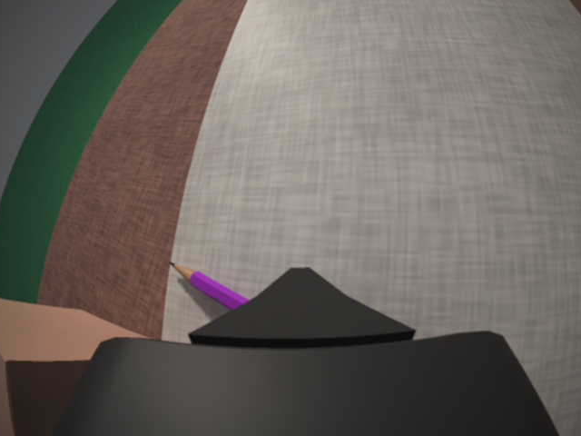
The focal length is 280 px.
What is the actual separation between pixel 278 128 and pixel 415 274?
0.089 meters

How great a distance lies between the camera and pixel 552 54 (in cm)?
9.1

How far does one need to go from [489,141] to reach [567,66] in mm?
88

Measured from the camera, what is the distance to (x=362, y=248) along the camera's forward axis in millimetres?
102

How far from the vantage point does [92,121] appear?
167.7cm

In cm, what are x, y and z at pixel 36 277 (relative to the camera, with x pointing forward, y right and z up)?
(144.8, -184.0, -42.6)

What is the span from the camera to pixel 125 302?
13.5 cm

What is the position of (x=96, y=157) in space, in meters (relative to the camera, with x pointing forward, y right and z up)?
(0.187, -0.155, 0.048)

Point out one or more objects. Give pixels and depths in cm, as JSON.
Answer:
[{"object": "box", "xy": [34, 357], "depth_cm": 5.1}]

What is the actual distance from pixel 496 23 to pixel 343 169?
0.452 ft

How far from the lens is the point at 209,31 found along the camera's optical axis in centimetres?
18.7

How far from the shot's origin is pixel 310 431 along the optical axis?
1.22 inches

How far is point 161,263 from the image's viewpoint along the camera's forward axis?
13.3cm

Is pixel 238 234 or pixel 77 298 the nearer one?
pixel 238 234

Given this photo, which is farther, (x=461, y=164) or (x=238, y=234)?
(x=238, y=234)

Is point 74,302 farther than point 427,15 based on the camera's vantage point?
Yes

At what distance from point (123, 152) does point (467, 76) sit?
0.215m

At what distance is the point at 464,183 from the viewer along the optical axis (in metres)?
0.095
